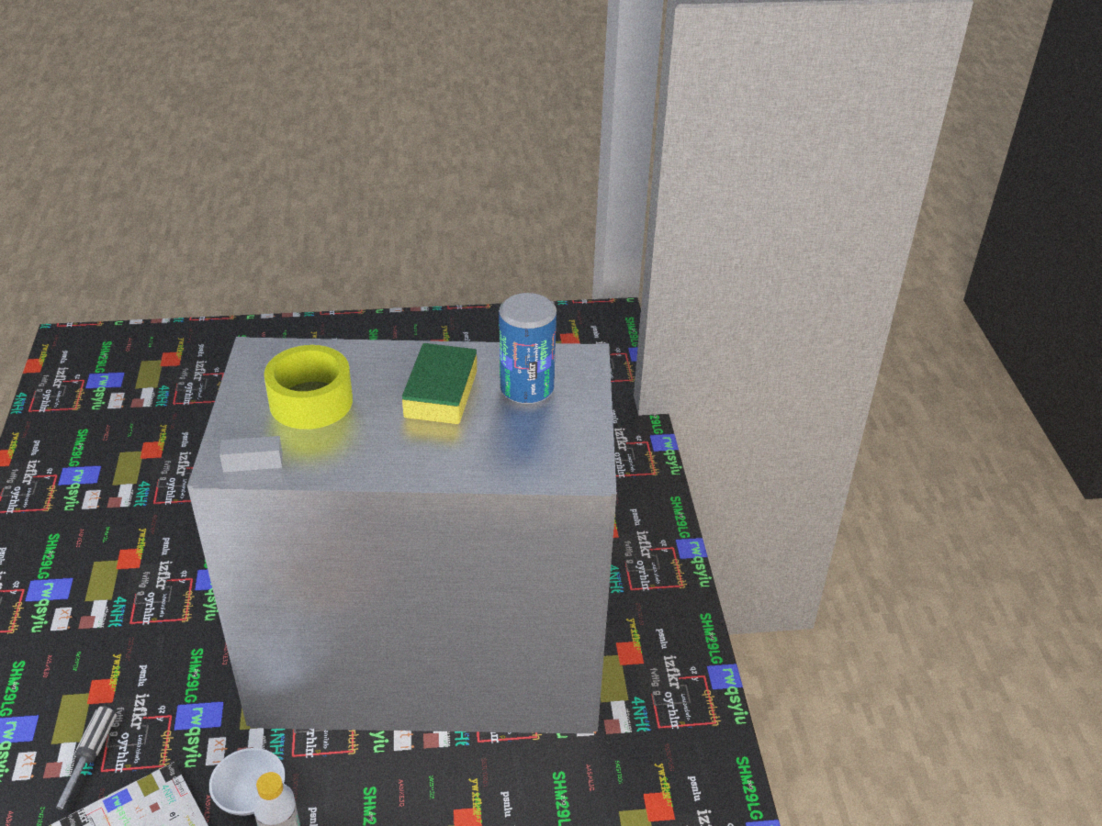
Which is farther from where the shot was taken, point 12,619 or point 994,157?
point 994,157

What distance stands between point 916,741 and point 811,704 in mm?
213

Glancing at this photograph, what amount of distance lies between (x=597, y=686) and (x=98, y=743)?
0.66 meters

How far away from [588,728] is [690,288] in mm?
732

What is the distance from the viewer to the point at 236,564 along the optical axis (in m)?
1.43

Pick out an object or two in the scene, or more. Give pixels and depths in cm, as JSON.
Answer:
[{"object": "bowl", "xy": [241, 778], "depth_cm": 157.9}, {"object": "can", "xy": [527, 348], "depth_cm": 140.1}]

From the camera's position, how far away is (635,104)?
2252mm

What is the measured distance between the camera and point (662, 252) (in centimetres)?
192.0

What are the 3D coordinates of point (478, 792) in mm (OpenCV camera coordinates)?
(-93, 492, 1576)

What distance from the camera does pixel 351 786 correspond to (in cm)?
157.8

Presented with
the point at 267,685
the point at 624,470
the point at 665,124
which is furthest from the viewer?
the point at 624,470

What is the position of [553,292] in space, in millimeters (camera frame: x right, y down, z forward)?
(7, -349, 3518)

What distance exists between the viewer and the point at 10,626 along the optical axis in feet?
5.78

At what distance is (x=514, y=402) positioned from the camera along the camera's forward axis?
57.63 inches

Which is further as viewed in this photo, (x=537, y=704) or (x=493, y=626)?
(x=537, y=704)

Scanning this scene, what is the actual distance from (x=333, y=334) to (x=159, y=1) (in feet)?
10.98

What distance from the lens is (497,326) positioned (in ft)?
7.64

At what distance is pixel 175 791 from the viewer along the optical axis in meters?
1.56
